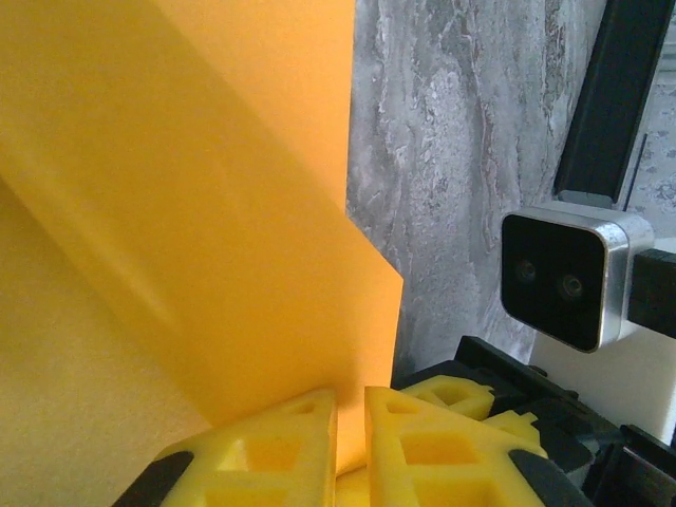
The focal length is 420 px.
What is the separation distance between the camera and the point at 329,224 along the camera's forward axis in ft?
0.28

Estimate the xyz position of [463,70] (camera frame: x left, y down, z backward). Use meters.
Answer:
(-0.042, -0.064, -0.144)

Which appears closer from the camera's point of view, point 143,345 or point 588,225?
point 143,345

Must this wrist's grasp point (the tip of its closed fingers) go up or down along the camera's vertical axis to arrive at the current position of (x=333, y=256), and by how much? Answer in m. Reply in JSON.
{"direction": "up", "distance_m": 0.035}

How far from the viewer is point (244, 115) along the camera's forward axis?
0.07 meters

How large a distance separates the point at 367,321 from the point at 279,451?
3.6cm

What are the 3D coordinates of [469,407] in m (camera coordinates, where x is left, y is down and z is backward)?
(-0.041, 0.049, -0.133)

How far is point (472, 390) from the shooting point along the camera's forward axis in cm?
14.1

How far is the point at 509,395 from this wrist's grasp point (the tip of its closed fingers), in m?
0.07

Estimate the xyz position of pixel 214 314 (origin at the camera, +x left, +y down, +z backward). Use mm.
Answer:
(22, 10, -70)

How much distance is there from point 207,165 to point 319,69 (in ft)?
0.10

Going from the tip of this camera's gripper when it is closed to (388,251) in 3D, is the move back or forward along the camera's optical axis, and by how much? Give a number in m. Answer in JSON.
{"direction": "forward", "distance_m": 0.040}

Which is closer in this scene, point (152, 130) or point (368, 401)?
point (152, 130)

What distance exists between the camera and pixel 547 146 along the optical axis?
27.8cm

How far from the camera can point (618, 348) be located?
0.14 meters

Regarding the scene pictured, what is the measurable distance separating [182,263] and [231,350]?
0.063 ft

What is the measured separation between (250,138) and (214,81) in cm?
1.0

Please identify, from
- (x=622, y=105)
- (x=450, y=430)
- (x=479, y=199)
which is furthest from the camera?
(x=622, y=105)

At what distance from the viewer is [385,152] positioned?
11.7 centimetres

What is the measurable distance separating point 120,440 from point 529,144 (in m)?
0.24

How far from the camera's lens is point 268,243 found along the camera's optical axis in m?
0.07

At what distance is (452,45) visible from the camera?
133 mm

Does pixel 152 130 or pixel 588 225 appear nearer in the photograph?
pixel 152 130

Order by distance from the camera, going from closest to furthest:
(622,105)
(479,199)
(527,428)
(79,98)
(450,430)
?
(79,98) → (450,430) → (527,428) → (479,199) → (622,105)

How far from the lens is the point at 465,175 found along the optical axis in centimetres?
17.0

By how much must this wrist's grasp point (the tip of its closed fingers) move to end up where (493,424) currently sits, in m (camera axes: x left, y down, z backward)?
(-0.043, 0.015, -0.028)
